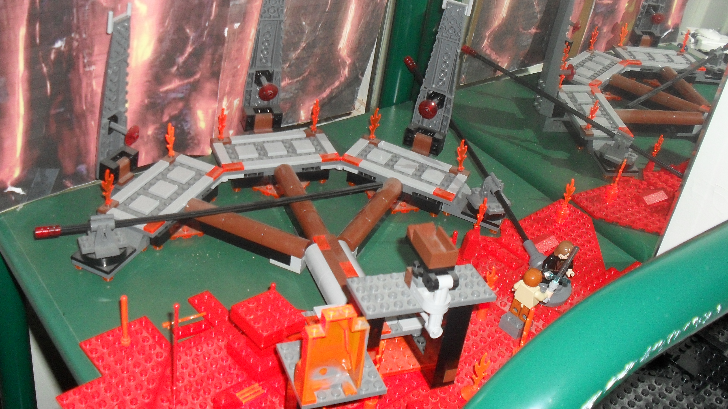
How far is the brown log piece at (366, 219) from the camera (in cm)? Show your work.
Edge pixels: (399, 180), (346, 243)
True size ≈ 6.3 cm
Size in the image = √((399 − 346)² + (243 − 180)²) = 82 px
Focal length ≈ 830 px
Distance = focal length × true size ÷ size in the image = 830 × 6.3 ÷ 82 = 63.8 cm
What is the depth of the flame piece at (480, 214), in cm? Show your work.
Edge pixels: (487, 197), (475, 230)
True size ≈ 2.7 cm
Size in the image = √((487 − 475)² + (230 − 197)²) = 35 px
Distance = focal length × true size ÷ size in the image = 830 × 2.7 ÷ 35 = 64.0 cm
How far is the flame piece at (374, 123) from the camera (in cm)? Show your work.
Edge pixels: (377, 107), (371, 140)
True size ≈ 2.8 cm
Size in the image = √((377 − 371)² + (140 − 107)²) = 34 px
Distance = focal length × true size ÷ size in the image = 830 × 2.8 ÷ 34 = 68.4 cm
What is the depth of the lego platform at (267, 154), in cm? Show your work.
Edge pixels: (215, 159), (333, 146)
True size ≈ 9.7 cm
Size in the image = √((333 − 215)² + (159 − 146)²) = 119 px
Distance = focal length × true size ÷ size in the image = 830 × 9.7 ÷ 119 = 67.7 cm
